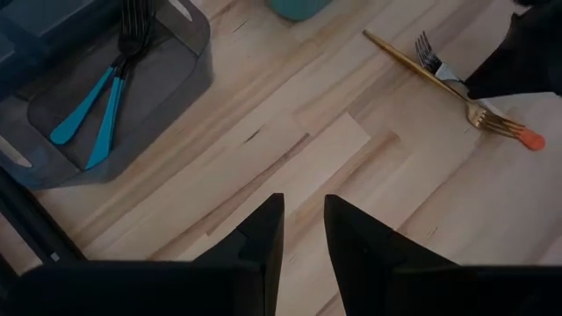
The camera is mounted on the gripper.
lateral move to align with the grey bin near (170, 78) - left: 135 millimeters
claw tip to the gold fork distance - 332 millimeters
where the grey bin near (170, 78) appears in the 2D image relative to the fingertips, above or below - above
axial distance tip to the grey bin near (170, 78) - 230 millimeters
